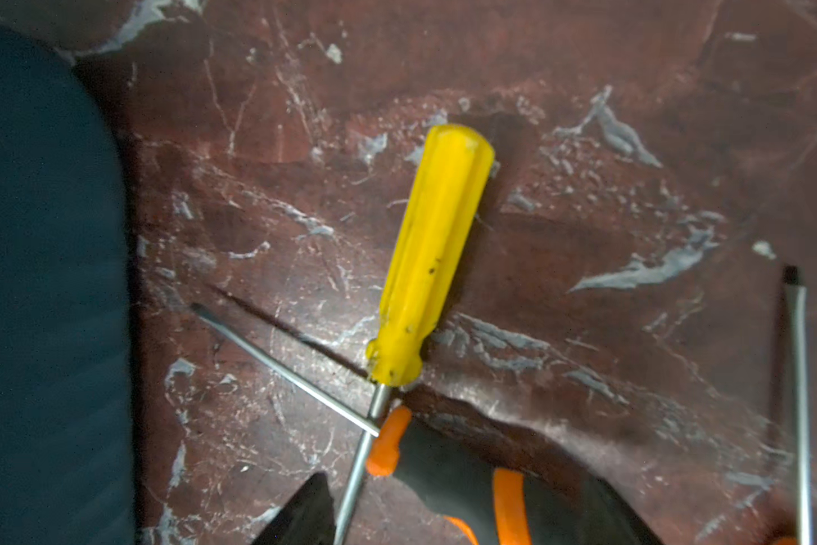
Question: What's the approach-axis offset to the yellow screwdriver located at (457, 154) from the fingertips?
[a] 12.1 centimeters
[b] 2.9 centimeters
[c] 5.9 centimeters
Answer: b

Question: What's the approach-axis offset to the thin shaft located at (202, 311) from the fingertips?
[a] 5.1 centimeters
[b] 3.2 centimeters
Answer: a

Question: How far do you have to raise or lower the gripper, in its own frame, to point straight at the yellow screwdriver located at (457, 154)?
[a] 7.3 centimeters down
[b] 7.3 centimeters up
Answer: b

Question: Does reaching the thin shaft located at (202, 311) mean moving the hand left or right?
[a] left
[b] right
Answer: a

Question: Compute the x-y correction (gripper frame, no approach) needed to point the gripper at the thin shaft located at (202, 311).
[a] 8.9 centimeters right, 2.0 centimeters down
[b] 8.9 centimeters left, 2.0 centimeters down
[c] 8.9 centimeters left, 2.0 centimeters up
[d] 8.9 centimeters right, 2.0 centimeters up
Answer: c

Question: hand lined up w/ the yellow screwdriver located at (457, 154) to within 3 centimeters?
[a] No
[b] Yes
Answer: a

